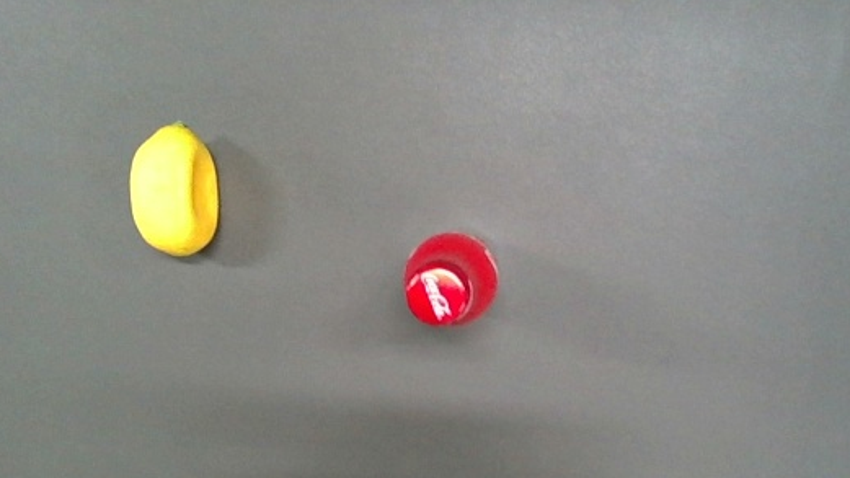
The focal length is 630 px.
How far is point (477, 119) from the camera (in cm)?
43.1
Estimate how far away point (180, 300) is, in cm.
45.7
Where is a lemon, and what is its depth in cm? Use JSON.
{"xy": [173, 188], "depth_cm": 40.0}
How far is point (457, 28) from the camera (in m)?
0.42
